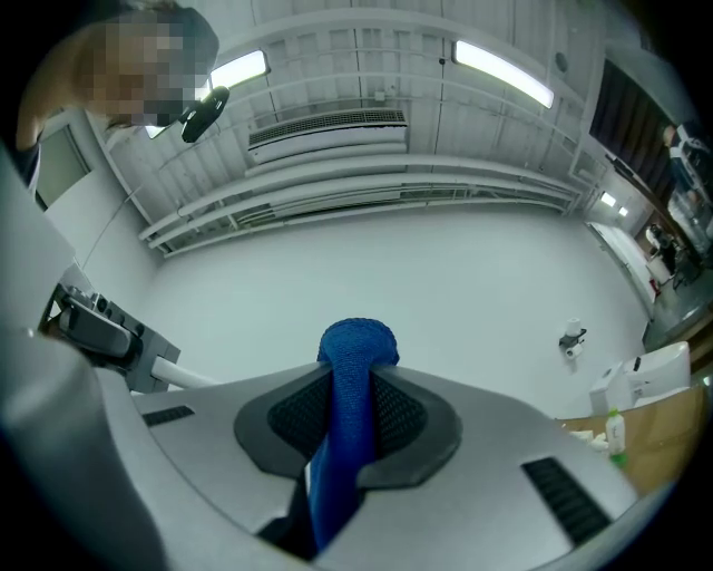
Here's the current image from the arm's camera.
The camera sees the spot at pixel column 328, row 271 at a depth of 120 centimeters.
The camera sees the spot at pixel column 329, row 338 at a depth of 11 centimeters.
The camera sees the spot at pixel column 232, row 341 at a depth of 92 centimeters.
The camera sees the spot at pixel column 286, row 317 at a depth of 100 centimeters.
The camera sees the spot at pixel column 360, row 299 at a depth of 103 centimeters.
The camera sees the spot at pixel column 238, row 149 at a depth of 117 centimeters.
